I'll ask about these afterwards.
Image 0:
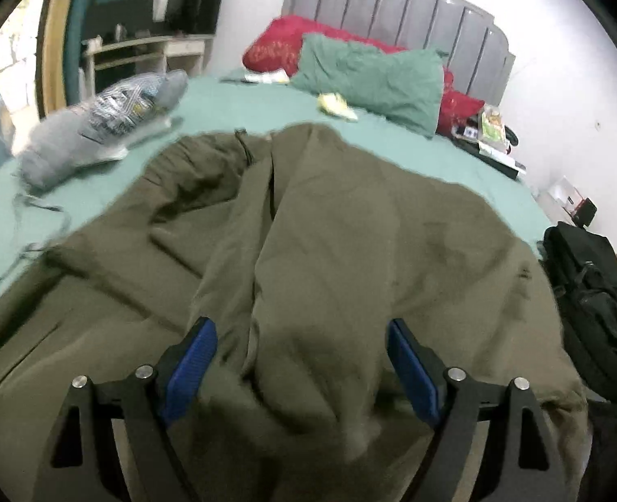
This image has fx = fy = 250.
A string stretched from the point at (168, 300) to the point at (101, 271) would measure 5.1 centimetres.
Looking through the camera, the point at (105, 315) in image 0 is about 10.3 centimetres away.
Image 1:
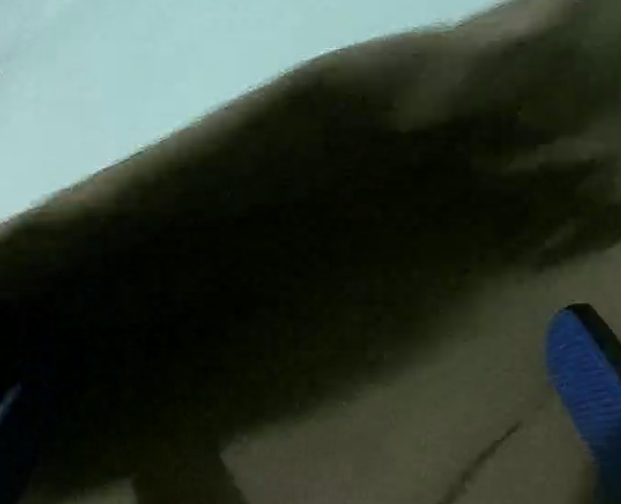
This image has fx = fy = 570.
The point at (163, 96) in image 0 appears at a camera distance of 25.5 centimetres.
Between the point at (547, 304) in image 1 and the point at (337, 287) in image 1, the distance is 5.5 centimetres.
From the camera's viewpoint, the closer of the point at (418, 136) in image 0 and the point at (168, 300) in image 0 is the point at (168, 300) in image 0.
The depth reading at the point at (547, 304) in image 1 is 12.4 centimetres.
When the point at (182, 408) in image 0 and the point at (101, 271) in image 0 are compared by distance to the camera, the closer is the point at (182, 408) in image 0.
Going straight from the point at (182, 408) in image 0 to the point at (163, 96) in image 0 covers 36.6 centimetres.
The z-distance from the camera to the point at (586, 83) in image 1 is 12.5 centimetres.
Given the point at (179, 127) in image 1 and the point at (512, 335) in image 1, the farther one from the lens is the point at (179, 127) in image 1.
